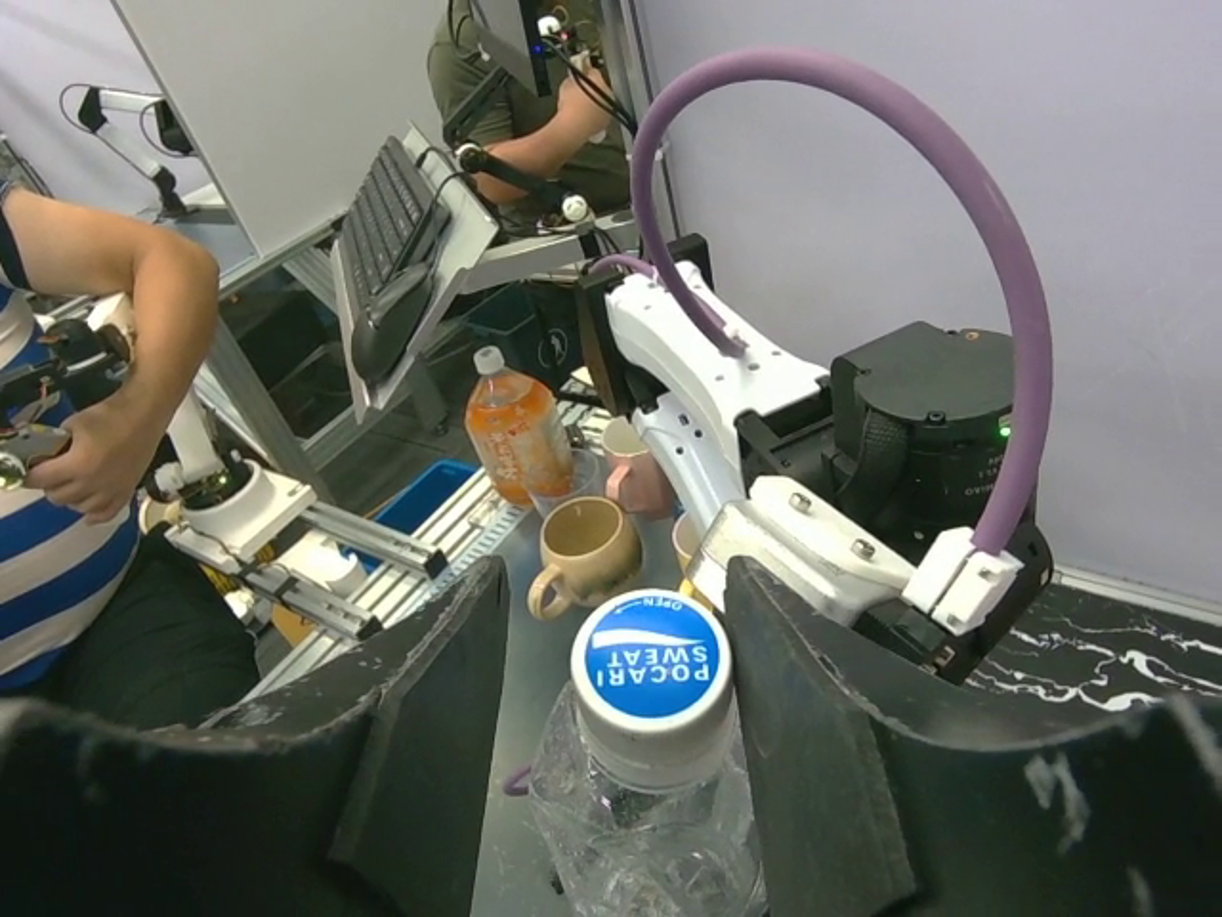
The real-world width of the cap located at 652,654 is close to 1.0 in.
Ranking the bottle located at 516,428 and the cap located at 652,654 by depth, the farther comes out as the bottle.
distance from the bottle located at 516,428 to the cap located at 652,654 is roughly 28.5 in
